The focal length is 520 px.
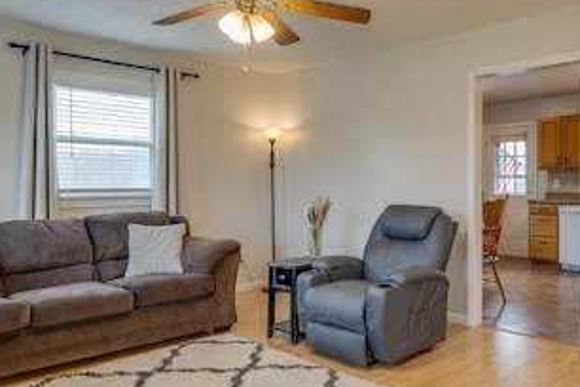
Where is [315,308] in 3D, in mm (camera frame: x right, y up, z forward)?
(190, -745, 3430)

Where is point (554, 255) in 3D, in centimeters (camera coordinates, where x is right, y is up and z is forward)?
(360, -84, 651)

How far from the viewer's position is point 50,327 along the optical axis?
352 centimetres

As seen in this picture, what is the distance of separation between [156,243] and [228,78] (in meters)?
2.08

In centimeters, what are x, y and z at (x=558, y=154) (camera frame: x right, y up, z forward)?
(366, 54, 652)

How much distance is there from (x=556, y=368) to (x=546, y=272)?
3.60 metres

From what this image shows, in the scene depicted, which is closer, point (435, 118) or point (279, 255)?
point (435, 118)

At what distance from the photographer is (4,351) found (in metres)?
3.40

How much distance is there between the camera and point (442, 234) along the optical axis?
3.65 m

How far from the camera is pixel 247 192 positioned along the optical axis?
5.79 metres

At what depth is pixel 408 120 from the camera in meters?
4.45

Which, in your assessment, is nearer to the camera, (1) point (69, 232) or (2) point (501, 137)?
(1) point (69, 232)

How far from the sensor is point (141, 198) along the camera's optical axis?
5.18 m

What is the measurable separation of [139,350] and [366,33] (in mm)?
2882

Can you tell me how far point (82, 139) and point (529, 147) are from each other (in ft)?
18.8

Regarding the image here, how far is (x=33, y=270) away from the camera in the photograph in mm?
4116

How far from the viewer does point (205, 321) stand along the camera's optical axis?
13.4 ft

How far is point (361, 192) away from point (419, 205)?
816 millimetres

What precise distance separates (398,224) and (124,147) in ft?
8.52

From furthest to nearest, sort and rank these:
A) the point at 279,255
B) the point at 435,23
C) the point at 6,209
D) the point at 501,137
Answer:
the point at 501,137
the point at 279,255
the point at 6,209
the point at 435,23

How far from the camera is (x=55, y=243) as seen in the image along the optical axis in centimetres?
421

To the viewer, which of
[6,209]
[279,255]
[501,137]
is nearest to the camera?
[6,209]

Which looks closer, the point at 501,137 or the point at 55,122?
the point at 55,122
